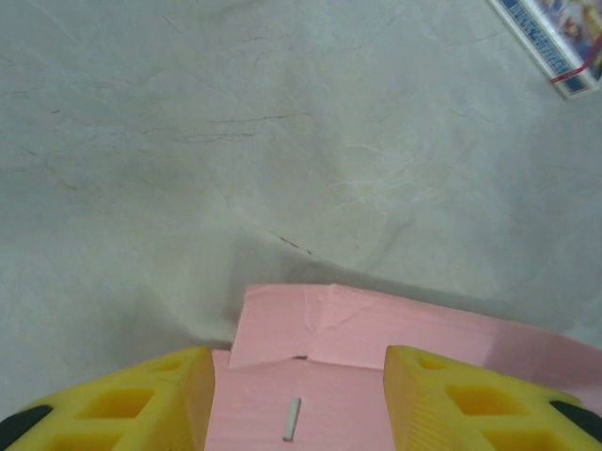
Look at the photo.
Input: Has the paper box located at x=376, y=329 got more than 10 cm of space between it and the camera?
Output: yes
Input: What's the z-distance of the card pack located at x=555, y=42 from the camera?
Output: 21.0 cm
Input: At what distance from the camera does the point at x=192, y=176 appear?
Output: 15.8 cm
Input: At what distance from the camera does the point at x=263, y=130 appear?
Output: 16.9 cm
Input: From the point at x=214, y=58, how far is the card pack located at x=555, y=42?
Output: 19.3 cm
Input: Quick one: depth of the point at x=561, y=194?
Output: 23.2 cm
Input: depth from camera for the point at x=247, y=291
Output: 16.5 cm
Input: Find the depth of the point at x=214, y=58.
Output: 16.2 cm
